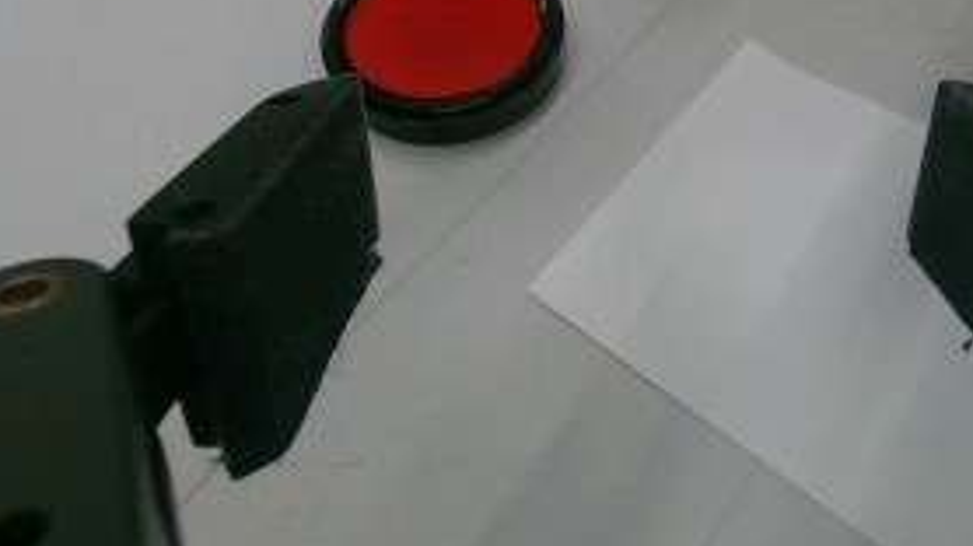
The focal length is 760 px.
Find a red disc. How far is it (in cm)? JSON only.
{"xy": [442, 29], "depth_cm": 21.4}
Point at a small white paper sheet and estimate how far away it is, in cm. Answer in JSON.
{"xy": [736, 274], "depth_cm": 18.6}
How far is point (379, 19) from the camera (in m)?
0.216
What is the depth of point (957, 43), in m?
0.227
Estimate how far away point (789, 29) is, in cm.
23.0
